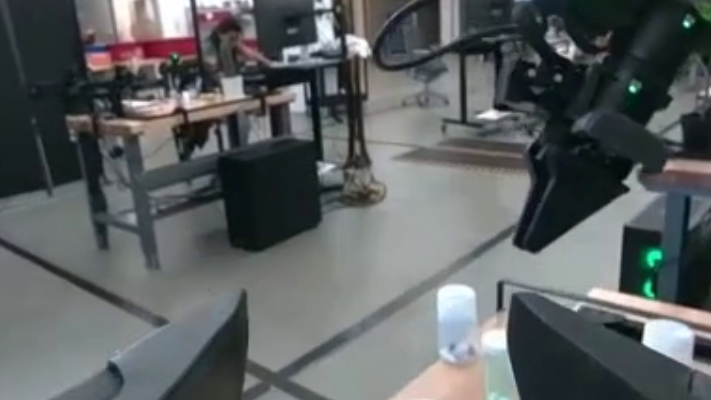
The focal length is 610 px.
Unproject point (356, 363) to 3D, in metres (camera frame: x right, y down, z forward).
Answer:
(0.002, 0.655, 2.423)

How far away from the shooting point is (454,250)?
3.460 m

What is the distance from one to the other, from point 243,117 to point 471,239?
1.743 m

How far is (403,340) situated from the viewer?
2.564 metres

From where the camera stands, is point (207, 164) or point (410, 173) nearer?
point (207, 164)

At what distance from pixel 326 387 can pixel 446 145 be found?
3.949m

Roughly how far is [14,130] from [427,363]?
3.946m

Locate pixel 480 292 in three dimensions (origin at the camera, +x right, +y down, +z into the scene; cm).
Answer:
(59.8, 44.4, 294.0)

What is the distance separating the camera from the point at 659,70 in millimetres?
437

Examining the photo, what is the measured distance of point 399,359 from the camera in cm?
242.1

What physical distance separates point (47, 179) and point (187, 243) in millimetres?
1888

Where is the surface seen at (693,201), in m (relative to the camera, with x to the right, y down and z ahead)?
(0.952, 0.006, 1.745)

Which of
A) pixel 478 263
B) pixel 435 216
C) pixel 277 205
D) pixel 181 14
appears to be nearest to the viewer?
pixel 478 263

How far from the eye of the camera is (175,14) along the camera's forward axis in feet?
15.345

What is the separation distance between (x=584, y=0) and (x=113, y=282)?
328.3 cm

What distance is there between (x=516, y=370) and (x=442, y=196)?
4.363 m

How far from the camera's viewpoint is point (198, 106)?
11.610 ft

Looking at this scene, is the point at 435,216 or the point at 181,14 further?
the point at 181,14

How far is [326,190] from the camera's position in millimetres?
4551

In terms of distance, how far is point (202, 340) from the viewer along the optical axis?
8.1cm

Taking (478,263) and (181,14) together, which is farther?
(181,14)

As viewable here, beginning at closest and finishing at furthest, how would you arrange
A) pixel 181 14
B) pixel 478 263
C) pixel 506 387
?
1. pixel 506 387
2. pixel 478 263
3. pixel 181 14

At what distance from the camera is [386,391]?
87.61 inches
